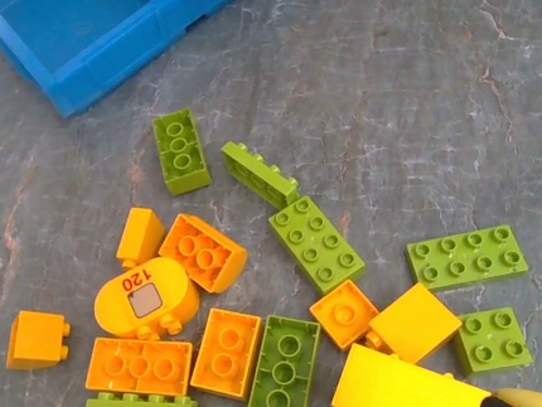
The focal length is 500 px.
**I want to know how far pixel (327, 178) is from the camera.
(A) 18 centimeters
(B) 37 centimeters
(C) 74 centimeters
(D) 151 centimeters**
(B) 37 centimeters

**I want to know how far pixel (39, 344) is from the camera.
(A) 62 centimeters
(B) 31 centimeters**
(B) 31 centimeters

**I want to know how far pixel (508, 355) is from the camera.
(A) 56 centimeters
(B) 27 centimeters**
(B) 27 centimeters

**I want to know how far pixel (391, 108) is from the camera.
(A) 28 centimeters
(B) 55 centimeters
(C) 39 centimeters
(D) 78 centimeters**
(C) 39 centimeters

**I want to know how far pixel (380, 298) is from the camera.
(A) 15 centimeters
(B) 32 centimeters**
(B) 32 centimeters

**I want to know how far pixel (59, 93) is from the camera.
(A) 39 centimeters
(B) 71 centimeters
(C) 242 centimeters
(D) 131 centimeters**
(A) 39 centimeters

**How far is pixel (218, 340) from where the picture was taken?
(A) 17 centimeters
(B) 30 centimeters**
(B) 30 centimeters

**Can you measure pixel (391, 108) to pixel (508, 355)?
(A) 30 centimeters
(B) 20 centimeters**
(B) 20 centimeters

